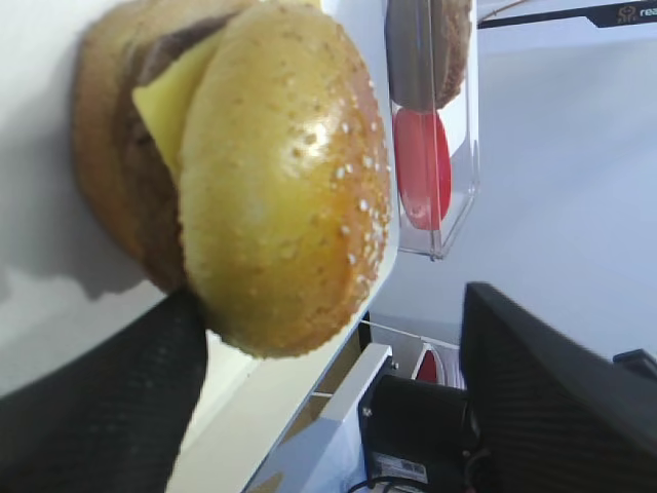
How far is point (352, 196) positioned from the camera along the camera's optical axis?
11.0 centimetres

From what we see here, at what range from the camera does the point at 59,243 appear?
0.443 ft

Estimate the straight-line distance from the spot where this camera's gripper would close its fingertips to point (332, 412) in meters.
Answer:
0.330

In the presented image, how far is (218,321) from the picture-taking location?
108mm

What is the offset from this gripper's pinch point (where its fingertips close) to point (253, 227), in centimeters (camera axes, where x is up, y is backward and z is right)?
(2.7, 2.3, -1.6)

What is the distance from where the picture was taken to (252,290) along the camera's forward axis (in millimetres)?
100

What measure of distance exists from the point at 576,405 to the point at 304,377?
157 millimetres

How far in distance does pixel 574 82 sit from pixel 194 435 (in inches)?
69.28

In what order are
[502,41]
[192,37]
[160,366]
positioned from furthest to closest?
1. [502,41]
2. [192,37]
3. [160,366]

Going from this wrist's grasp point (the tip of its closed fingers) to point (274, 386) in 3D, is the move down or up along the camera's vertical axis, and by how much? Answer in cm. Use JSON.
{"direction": "down", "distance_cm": 4.0}

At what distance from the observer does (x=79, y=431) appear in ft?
0.209

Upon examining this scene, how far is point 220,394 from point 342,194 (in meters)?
0.126

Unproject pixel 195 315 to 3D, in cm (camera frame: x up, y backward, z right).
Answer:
(-2.1, -11.2, -3.0)

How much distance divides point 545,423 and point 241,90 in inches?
3.18

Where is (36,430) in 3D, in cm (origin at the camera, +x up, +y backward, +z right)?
(-2.5, -6.0, -3.5)

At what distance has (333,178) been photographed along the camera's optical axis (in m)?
0.105

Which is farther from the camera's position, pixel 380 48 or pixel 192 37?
pixel 380 48

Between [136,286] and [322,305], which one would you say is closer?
[322,305]

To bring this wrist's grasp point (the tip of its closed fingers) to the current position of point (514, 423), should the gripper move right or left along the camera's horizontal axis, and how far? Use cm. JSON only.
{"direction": "right", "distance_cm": 3.3}

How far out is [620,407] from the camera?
0.067 m

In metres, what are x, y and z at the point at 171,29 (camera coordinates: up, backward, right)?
(0.051, -0.132, -0.041)

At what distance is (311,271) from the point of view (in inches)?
4.08

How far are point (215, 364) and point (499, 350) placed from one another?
126 mm

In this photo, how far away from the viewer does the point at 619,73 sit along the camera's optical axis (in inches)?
62.23

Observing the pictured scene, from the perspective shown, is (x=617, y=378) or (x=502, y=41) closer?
(x=617, y=378)

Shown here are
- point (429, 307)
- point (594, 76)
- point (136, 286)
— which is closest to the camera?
point (136, 286)

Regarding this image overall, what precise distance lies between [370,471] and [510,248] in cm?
157.3
